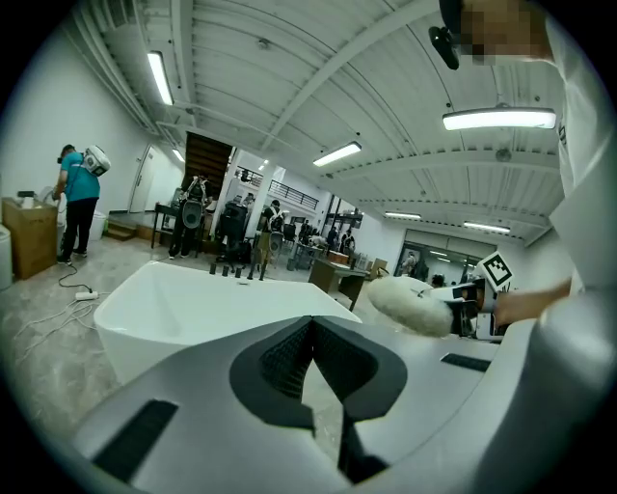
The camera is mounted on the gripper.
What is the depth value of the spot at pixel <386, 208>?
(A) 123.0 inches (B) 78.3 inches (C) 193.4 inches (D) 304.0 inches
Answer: C
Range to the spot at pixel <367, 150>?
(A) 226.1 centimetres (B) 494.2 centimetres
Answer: A
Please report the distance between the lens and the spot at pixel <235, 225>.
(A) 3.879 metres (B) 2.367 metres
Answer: B
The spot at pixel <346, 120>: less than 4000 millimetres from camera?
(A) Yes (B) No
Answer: A
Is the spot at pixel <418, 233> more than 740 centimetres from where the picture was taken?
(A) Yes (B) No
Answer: B
